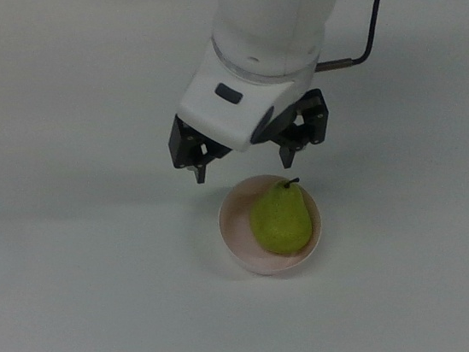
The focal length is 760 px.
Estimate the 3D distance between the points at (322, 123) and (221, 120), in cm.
17.0
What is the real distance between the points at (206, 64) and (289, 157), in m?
0.207
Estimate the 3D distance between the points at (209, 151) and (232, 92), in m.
0.143
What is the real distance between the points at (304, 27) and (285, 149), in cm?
25.0
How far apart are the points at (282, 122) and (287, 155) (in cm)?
11.4
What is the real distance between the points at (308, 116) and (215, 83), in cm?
15.5
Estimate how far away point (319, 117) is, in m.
0.704
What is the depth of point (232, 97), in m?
0.582
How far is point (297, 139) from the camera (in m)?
0.740
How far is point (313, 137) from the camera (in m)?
0.738
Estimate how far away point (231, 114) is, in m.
0.579
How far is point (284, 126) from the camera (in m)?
0.664
